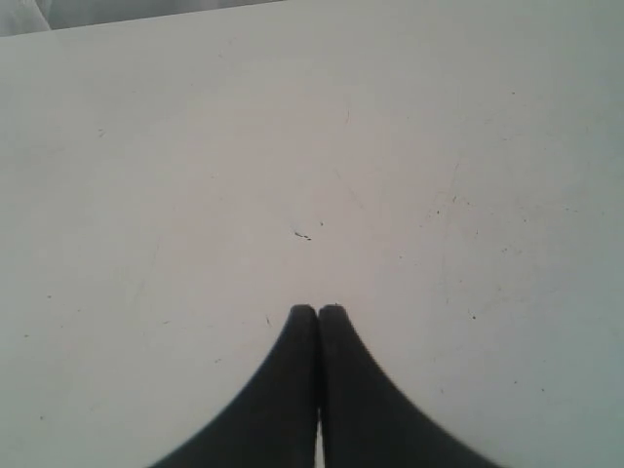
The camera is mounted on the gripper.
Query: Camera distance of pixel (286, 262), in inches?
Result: 11.9 inches from the camera.
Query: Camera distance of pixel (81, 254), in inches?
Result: 13.0 inches from the camera.
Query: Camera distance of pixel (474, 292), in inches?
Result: 10.6 inches from the camera.
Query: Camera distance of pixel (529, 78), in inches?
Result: 16.8 inches from the camera.
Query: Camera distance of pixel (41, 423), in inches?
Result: 9.8 inches from the camera.
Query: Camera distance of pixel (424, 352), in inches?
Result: 9.8 inches from the camera.
